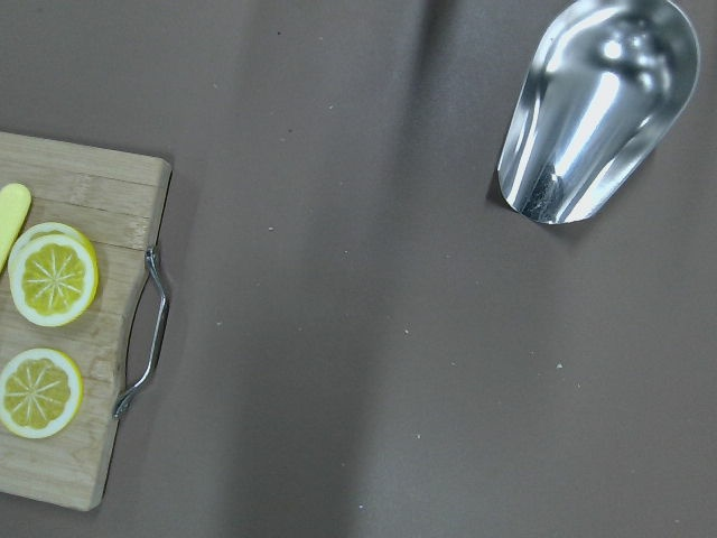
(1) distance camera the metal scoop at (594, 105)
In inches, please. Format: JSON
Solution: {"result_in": 13.0}
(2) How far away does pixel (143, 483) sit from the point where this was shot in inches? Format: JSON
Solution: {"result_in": 13.7}
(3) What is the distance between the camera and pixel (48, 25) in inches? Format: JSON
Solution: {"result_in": 15.2}
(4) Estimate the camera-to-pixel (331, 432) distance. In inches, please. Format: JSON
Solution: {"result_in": 13.6}
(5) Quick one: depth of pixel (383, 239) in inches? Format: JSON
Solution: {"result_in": 14.0}
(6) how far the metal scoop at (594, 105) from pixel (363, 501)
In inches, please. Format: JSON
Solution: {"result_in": 11.6}
